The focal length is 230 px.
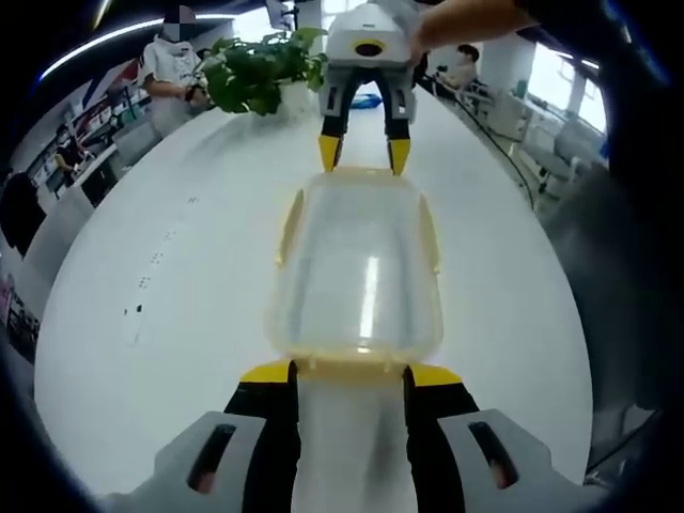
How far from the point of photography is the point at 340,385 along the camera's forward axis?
0.532 ft

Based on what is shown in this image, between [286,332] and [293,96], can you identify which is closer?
[286,332]

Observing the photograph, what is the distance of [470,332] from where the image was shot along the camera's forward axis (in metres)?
0.186

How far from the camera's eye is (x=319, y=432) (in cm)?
13.7

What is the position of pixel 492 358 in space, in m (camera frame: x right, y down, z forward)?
(0.138, 0.098, 0.168)

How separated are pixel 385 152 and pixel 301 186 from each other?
0.596ft

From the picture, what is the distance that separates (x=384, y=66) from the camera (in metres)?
0.163

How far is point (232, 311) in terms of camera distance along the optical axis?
0.201 metres

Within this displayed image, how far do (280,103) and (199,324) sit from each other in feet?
1.738

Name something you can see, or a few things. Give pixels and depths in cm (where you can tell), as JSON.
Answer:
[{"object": "container", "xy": [358, 267]}, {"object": "white bench", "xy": [160, 289], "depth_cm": 21.3}, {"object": "leafy plant", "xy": [257, 70]}, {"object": "person", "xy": [171, 70]}]

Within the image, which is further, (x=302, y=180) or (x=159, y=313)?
(x=302, y=180)

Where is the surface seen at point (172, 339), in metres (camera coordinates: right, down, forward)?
(-0.189, 0.090, 0.176)

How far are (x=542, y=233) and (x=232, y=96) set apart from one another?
72.6 centimetres

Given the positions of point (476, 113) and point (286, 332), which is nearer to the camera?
point (286, 332)

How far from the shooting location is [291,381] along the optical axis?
0.084m

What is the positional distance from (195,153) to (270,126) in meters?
0.223

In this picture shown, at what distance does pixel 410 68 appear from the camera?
0.168 m

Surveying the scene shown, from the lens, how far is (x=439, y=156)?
15.48 inches
